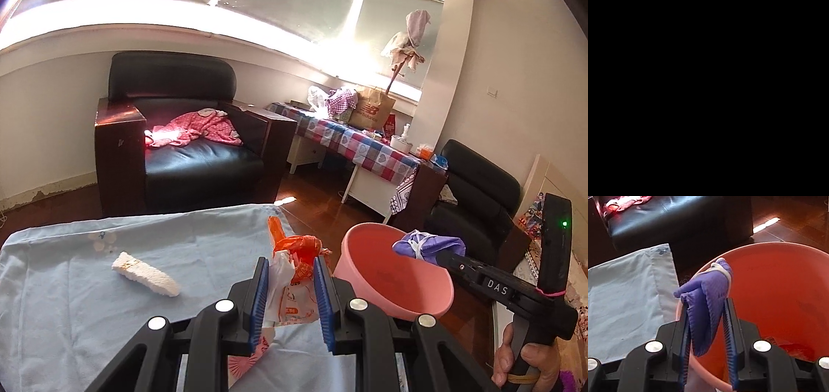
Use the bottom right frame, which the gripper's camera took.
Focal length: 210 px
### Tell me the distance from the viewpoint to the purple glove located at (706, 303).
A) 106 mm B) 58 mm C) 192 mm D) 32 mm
A

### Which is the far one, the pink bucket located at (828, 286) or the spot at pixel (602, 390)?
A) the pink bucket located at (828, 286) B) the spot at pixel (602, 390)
A

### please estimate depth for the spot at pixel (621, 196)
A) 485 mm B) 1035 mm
B

